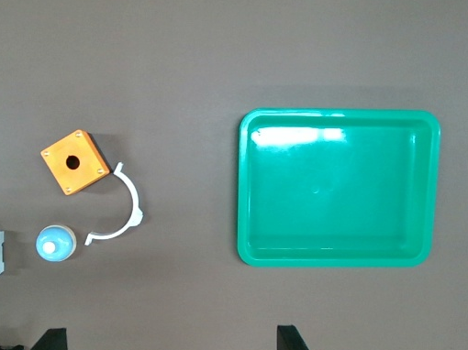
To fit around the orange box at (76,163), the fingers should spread 78 mm.
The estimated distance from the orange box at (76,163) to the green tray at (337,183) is 435 mm.
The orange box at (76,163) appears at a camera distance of 551 mm.
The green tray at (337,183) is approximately 329 mm in width.
